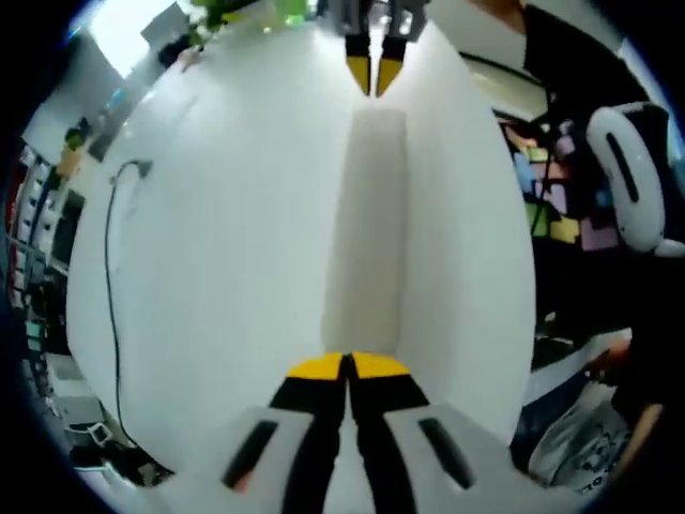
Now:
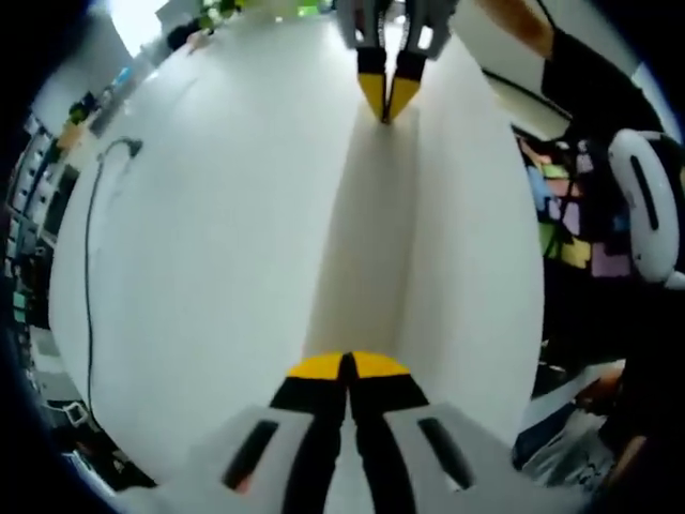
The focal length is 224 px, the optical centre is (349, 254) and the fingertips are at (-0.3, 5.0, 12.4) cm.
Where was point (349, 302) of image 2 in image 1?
[355, 299]
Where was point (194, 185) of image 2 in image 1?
[204, 198]
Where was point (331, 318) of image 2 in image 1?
[339, 315]
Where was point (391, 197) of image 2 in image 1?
[385, 195]
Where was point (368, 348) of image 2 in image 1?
[374, 345]
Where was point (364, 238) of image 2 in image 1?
[364, 237]
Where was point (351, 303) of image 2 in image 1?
[356, 300]
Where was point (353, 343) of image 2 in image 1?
[361, 337]
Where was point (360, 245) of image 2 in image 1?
[361, 244]
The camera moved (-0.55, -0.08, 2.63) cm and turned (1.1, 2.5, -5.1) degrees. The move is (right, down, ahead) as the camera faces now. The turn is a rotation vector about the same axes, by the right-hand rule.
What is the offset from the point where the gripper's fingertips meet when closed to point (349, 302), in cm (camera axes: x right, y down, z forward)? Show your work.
In image 1: (355, 299)
Lens distortion: small
With the camera's turn undone = (355, 299) rotated by (-1.1, -2.5, 5.1) degrees = (341, 303)
Parallax in x = 341 − 349 = -8 px, too small to triangulate
Estimated depth ≈ 14.1 cm
Right of the camera = (x − centre x) × depth / focal length = (349 − 349) × 14.1 / 224 = 0.0 cm
Down from the camera = (y − centre y) × depth / focal length = (302 − 254) × 14.1 / 224 = 3.0 cm
From the fingertips = (right, down, depth) − fingertips = (0.0, 3.0, 14.1) − (-0.3, 5.0, 12.4) = (0.3, -2.0, 1.7) cm
Is that point where the fingertips would close? no
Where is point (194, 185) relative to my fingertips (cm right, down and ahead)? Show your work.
In image 1: (204, 198)
Lens distortion: too large to triangulate
Estimated depth ≈ 19.1 cm
Right of the camera ≈ -16.8 cm
Down from the camera ≈ -7.4 cm
From the fingertips = (right, down, depth) − fingertips = (-16.8, -7.4, 19.1) − (-0.3, 5.0, 12.4) = (-16.5, -12.4, 6.7) cm
Is that point where the fingertips would close? no
